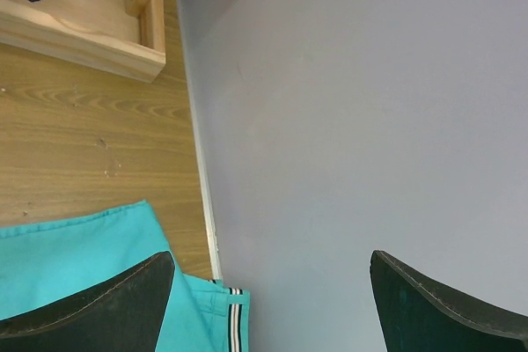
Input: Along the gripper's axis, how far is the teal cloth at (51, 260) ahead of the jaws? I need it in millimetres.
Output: Around 102 millimetres
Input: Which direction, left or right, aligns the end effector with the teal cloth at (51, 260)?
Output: Left
